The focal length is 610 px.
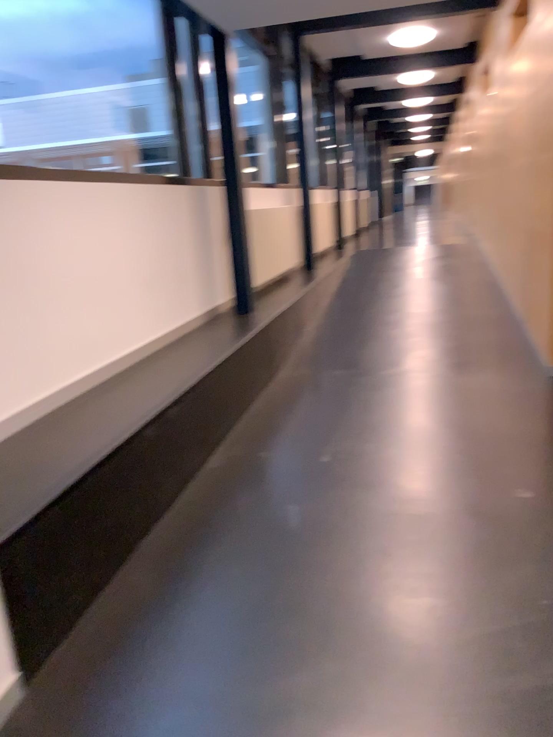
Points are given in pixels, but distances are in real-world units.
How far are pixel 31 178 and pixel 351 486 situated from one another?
2104 mm

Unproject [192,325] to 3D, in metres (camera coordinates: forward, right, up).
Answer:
(4.79, -0.64, 0.27)

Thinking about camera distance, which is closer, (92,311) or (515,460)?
(515,460)

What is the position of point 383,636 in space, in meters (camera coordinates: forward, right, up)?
(1.95, 0.34, -0.88)

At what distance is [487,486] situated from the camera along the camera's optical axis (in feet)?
9.50

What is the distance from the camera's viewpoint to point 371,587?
7.21ft

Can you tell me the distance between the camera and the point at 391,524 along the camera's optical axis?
2.62 metres

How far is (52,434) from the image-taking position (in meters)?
2.52

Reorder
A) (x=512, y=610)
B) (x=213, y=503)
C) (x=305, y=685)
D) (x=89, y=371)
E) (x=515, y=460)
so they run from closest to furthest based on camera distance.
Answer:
(x=305, y=685), (x=512, y=610), (x=213, y=503), (x=515, y=460), (x=89, y=371)

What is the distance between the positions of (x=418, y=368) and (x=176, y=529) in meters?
2.66

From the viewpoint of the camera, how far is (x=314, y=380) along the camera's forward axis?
15.4 feet

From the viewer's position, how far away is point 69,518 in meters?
2.19

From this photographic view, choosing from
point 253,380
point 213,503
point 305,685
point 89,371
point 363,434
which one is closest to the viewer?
point 305,685

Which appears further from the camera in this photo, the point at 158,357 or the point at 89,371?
the point at 158,357

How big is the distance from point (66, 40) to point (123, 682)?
4.24 m

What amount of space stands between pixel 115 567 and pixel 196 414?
1.19 metres

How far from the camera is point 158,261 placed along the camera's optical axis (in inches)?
169

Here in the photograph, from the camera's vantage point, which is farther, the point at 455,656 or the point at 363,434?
the point at 363,434

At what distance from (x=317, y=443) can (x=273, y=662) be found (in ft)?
5.80

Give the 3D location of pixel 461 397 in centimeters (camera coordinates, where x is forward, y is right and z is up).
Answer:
(410, 124, -25)

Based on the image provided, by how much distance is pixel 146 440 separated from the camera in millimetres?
2867

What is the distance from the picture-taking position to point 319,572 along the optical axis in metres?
2.31

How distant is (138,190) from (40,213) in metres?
1.11
